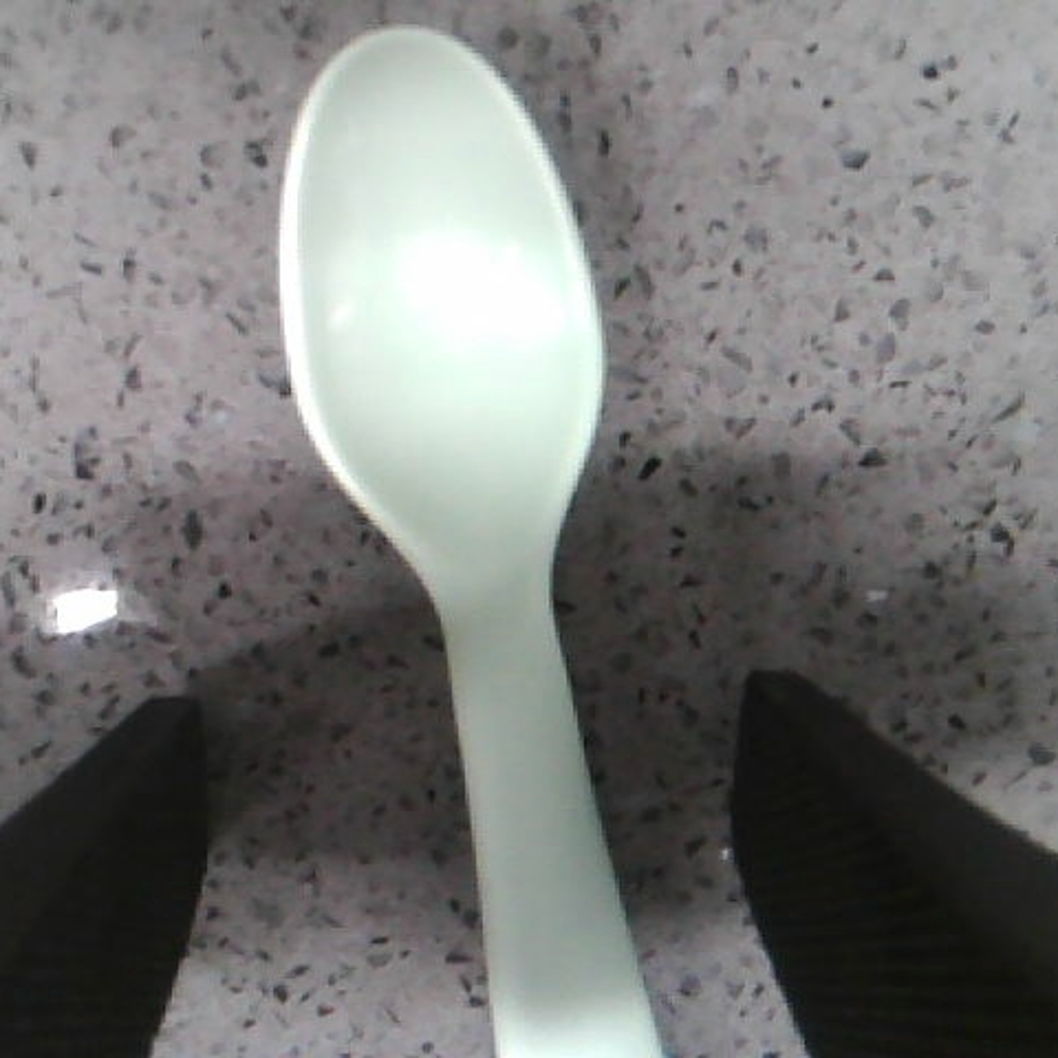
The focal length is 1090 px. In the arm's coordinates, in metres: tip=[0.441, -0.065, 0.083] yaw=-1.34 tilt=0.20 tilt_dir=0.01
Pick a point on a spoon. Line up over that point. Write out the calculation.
Spoon: at (448, 397)
Going straight down, the gripper lands at: (463, 749)
Gap right in the image ≈ -0.002 m
Gap up in the image ≈ 0.040 m
Image right, in the arm's axes = (cos(yaw), sin(yaw)) = (cos(-1.34), sin(-1.34)) = (0.229, -0.973)
Image up, in the arm's axes = (-sin(yaw), cos(yaw)) = (0.973, 0.229)
Move = gap right × image right + gap up × image up = -0.002 × (0.229, -0.973) + 0.040 × (0.973, 0.229) = (0.038, 0.011) m
New position = tip + move = (0.441, -0.065) + (0.038, 0.011) = (0.479, -0.054) m
Length of the move = √(0.038² + 0.011²) = 0.040 m
Lined up already (within 0.02 m)? 0.040 ≥ 0.02, so no
